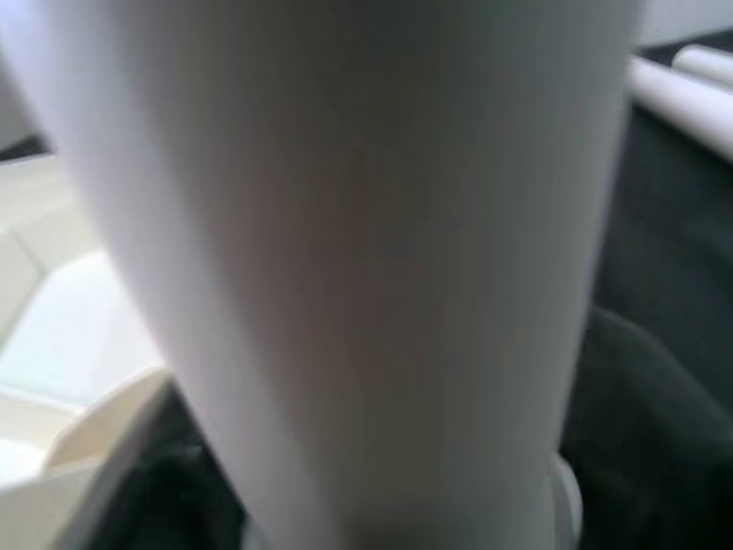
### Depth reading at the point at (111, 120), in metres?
0.050m

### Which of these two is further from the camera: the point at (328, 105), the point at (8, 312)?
The point at (8, 312)

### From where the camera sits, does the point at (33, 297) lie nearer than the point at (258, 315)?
No

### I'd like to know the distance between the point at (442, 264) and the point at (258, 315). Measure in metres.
0.021m

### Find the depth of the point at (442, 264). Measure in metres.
0.048m

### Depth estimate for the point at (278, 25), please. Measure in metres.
0.039m

